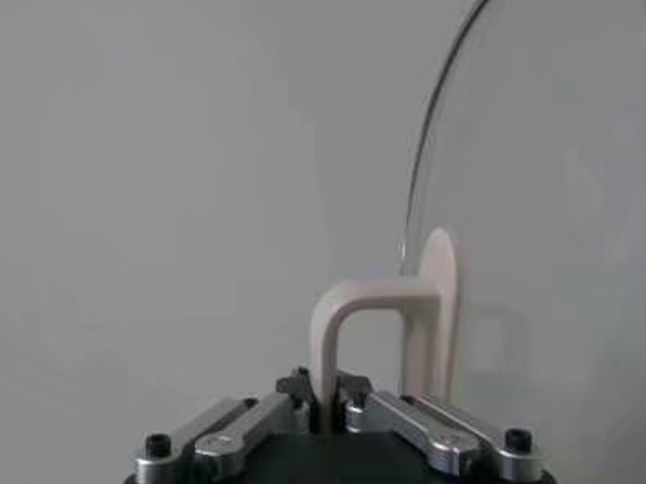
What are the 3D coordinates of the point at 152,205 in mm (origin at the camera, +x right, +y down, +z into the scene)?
(-197, -42, 617)

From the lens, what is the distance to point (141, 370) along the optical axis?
0.66 metres

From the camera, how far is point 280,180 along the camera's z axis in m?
0.60

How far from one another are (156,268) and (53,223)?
136mm

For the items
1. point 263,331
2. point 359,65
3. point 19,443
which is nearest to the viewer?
point 359,65

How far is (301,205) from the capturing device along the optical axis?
23.73 inches

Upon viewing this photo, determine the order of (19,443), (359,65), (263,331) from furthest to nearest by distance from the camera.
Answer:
(19,443), (263,331), (359,65)

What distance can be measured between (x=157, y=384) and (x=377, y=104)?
1.401 ft

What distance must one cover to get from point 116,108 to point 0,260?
245 millimetres

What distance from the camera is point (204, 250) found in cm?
61.8

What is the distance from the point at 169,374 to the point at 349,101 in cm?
39.1

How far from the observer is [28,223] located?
2.086 feet

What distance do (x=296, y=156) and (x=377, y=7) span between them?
0.573 feet

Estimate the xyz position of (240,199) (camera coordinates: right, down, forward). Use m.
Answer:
(-0.094, -0.048, 0.608)

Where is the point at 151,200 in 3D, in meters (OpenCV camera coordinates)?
(-0.199, -0.047, 0.616)

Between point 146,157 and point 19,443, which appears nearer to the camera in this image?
point 146,157

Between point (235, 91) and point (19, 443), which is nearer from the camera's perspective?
point (235, 91)

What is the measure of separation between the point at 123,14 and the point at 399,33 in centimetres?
30.5

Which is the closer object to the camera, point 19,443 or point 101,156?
point 101,156

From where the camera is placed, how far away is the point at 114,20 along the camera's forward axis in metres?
0.60

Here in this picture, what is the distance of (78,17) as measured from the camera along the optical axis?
60.1 centimetres

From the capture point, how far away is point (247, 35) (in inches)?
23.18

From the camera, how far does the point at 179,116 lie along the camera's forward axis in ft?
1.99
